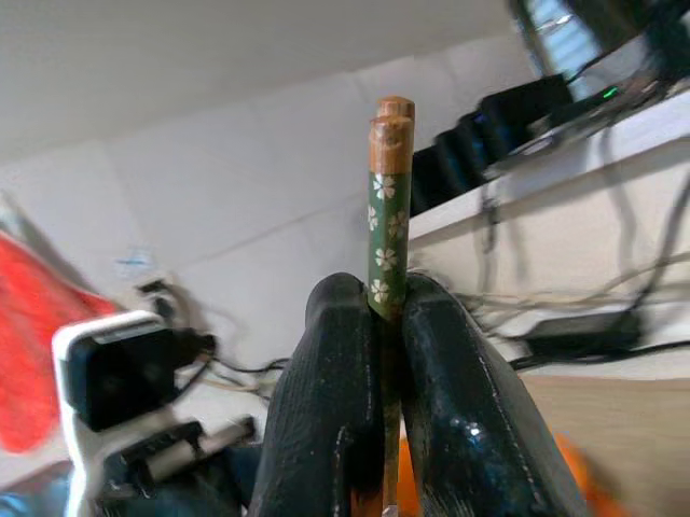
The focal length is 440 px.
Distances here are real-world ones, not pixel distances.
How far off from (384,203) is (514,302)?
69.7 cm

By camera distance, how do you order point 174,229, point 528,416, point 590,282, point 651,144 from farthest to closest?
point 174,229, point 590,282, point 651,144, point 528,416

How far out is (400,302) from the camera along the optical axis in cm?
7.7

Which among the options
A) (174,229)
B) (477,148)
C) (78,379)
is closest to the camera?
(78,379)

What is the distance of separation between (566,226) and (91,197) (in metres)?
0.822

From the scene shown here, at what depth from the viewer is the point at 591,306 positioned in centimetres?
57.9

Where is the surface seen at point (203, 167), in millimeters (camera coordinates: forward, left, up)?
(892, 288, 175)

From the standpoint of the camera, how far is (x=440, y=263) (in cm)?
85.4

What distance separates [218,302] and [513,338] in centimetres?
54.5

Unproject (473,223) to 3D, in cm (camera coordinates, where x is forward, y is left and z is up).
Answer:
(71.3, -21.6, 4.8)

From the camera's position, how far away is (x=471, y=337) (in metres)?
0.068

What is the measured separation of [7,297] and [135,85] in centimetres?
46.4

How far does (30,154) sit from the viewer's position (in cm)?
81.0

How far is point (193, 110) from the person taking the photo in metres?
0.899

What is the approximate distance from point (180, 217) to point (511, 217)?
24.35 inches

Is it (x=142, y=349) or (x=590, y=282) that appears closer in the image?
(x=142, y=349)

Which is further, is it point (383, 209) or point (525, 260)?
point (525, 260)

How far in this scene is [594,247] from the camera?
1.774 ft

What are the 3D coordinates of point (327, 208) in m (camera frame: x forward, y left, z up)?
(0.958, 0.035, 0.097)

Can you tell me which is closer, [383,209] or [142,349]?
[383,209]

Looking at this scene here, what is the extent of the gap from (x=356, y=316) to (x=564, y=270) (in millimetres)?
610

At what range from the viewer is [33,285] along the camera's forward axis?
71.0 cm

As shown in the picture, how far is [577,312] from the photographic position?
0.593 meters
